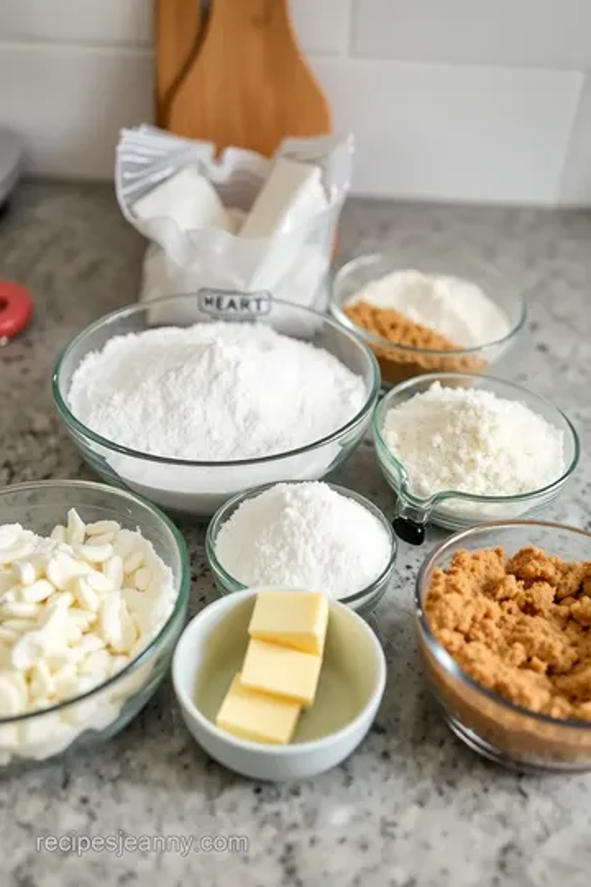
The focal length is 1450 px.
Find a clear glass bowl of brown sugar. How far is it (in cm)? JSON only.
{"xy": [419, 339], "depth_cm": 98.5}
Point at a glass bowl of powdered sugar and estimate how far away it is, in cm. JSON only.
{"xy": [214, 396], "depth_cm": 86.7}
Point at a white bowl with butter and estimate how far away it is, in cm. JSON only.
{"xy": [314, 725], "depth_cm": 74.6}
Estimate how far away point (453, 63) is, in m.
1.089
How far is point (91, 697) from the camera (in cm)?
71.0
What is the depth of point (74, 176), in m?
1.186
